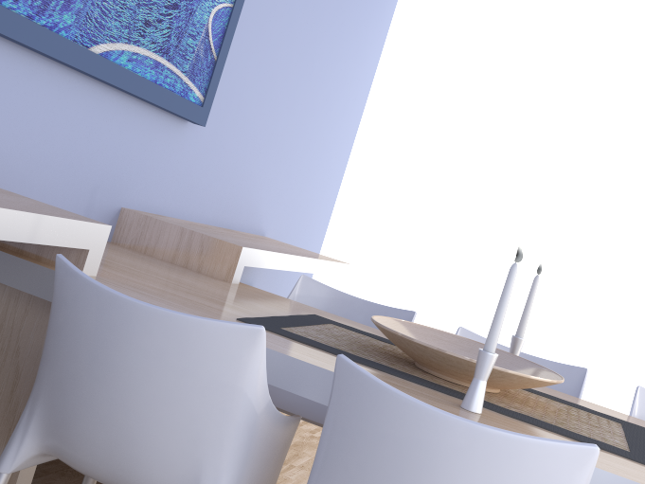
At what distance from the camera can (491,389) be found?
2000mm

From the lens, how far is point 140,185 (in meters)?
2.90

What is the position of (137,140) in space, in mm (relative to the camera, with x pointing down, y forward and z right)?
(-337, 2803, -611)

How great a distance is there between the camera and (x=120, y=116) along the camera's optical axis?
2671 millimetres

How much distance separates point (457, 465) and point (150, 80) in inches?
69.3

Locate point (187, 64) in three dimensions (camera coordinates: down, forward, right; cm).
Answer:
(-59, 281, -45)

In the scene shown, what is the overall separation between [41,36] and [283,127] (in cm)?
183

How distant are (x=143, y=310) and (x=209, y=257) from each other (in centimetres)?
127

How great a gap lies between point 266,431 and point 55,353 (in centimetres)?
42

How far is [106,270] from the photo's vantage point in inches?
83.5

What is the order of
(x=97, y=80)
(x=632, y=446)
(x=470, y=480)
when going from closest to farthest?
(x=470, y=480) < (x=632, y=446) < (x=97, y=80)

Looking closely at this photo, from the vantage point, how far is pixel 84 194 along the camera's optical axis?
2.62m

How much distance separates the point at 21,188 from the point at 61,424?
977 millimetres

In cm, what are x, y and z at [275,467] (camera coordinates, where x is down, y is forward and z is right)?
(46, 172, -10)

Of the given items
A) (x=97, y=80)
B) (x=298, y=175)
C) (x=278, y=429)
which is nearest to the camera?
(x=278, y=429)

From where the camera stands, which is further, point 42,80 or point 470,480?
point 42,80

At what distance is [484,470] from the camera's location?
4.19 ft

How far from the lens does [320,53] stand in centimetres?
402

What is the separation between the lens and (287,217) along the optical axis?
4261 mm

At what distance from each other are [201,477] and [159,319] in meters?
0.29

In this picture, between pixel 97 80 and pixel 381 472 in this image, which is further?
pixel 97 80

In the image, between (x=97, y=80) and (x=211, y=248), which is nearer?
(x=97, y=80)

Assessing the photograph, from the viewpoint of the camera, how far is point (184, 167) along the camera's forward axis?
314 cm
